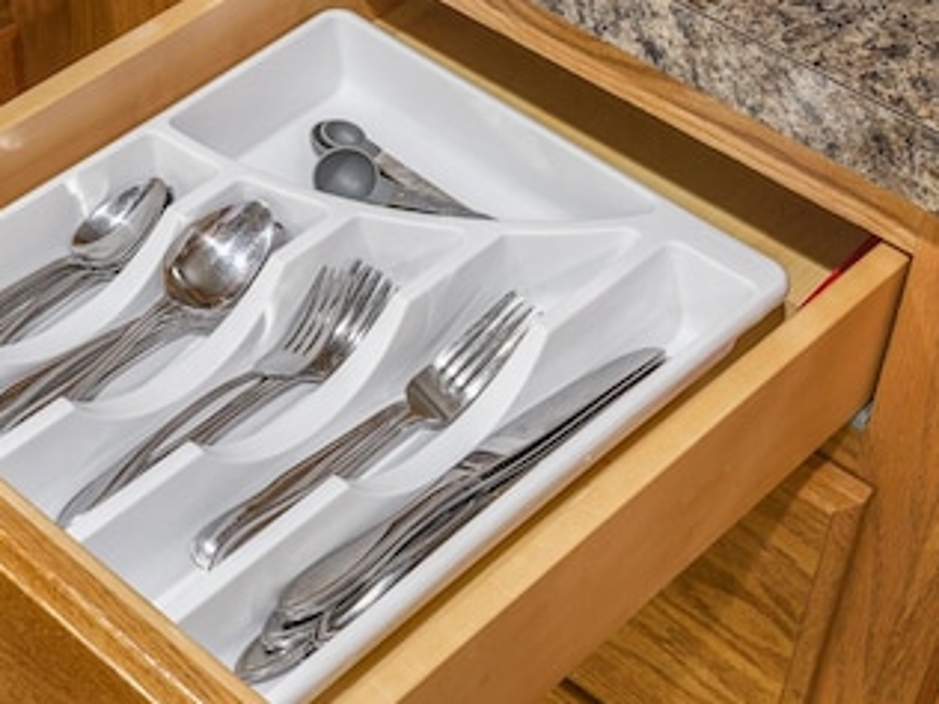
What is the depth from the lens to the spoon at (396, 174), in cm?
106.1
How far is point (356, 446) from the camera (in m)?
0.945
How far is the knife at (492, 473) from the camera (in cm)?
87.8
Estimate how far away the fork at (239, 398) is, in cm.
97.7
